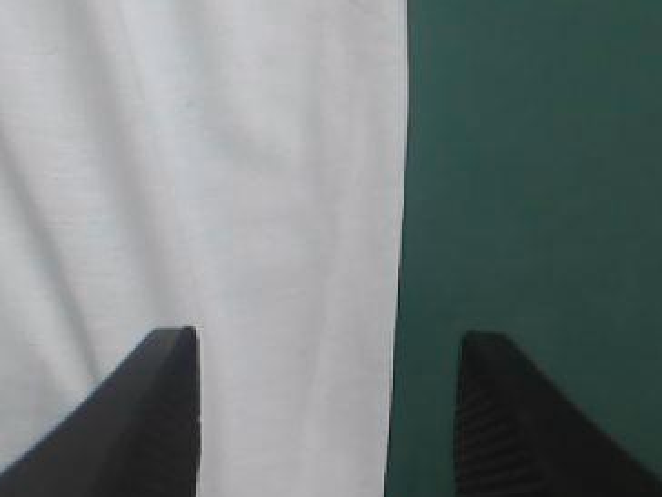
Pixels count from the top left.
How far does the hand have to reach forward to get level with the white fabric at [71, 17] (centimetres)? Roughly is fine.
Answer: ~20 cm.
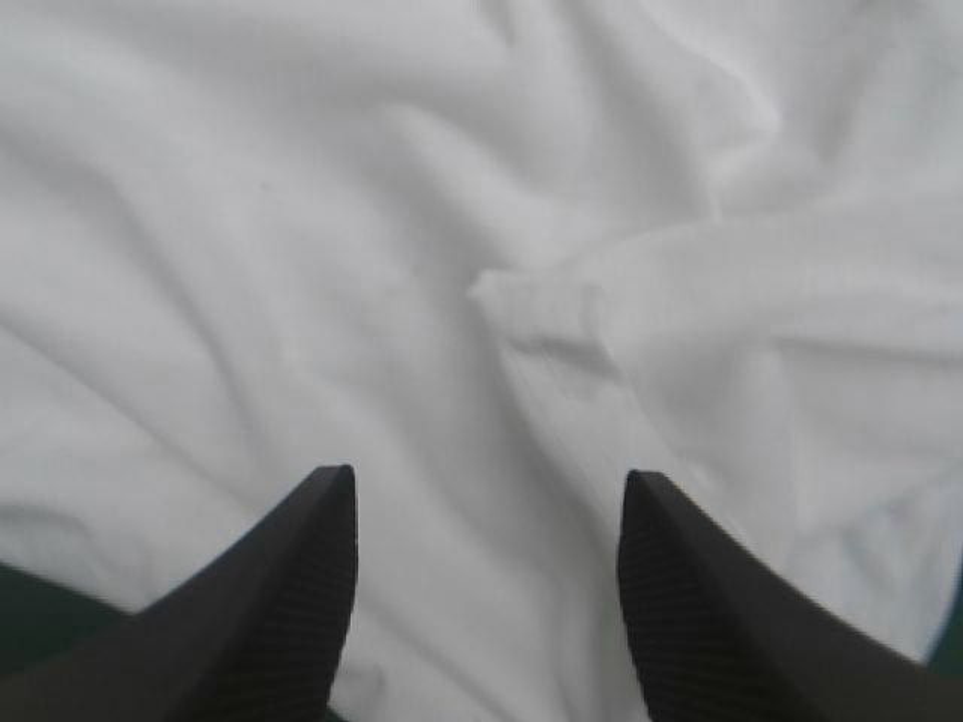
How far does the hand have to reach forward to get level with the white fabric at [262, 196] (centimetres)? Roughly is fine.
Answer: ~9 cm.
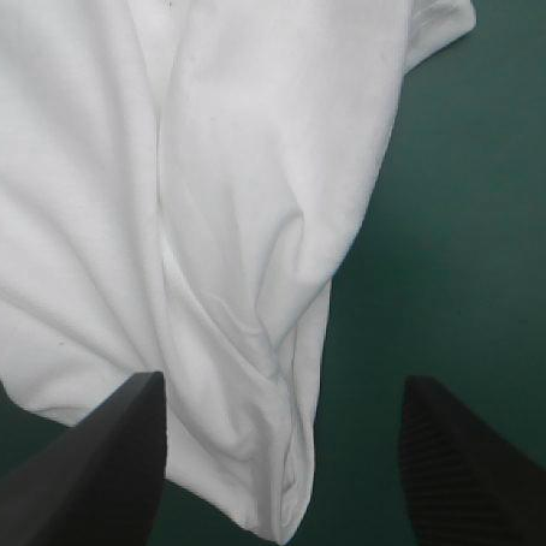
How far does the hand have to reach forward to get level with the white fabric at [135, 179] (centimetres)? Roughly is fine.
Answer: ~12 cm.
